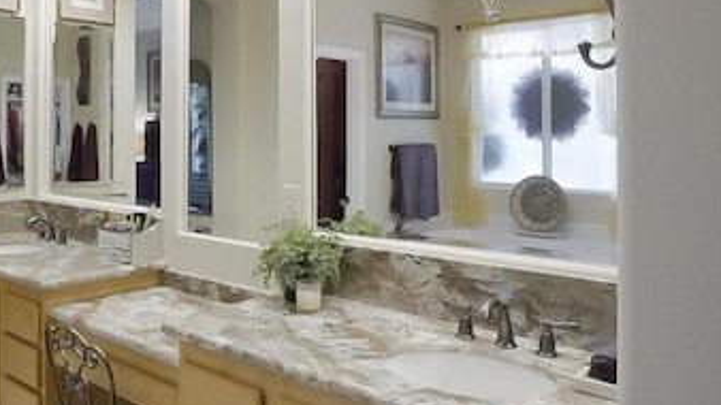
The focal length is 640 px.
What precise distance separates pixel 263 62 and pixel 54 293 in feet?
3.71

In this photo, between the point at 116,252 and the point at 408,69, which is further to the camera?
the point at 116,252

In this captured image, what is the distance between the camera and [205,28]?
2454mm

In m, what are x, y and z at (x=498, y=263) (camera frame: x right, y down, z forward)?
(0.35, 0.15, 1.81)

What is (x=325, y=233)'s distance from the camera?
208 centimetres

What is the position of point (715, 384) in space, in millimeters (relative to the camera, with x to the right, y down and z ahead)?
(395, 202, 844)

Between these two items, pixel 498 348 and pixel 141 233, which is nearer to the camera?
pixel 498 348

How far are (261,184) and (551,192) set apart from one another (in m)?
0.99

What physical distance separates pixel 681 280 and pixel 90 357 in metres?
1.62

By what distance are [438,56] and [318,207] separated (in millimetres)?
621

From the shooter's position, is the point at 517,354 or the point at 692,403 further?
the point at 517,354

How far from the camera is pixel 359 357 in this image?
1.56 m

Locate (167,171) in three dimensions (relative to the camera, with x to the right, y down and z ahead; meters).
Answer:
(-0.80, -0.13, 2.56)

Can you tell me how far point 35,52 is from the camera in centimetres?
326

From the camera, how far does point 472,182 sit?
1.93m

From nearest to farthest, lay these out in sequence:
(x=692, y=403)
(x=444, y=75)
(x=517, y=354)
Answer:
(x=692, y=403), (x=517, y=354), (x=444, y=75)

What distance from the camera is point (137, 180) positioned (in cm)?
287

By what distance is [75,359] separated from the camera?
2084 mm

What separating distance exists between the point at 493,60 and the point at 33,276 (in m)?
1.79

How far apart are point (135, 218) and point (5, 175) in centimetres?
108

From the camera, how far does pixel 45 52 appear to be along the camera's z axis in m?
3.23

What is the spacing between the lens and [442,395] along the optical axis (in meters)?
1.34

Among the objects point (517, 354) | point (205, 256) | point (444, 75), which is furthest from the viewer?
point (205, 256)
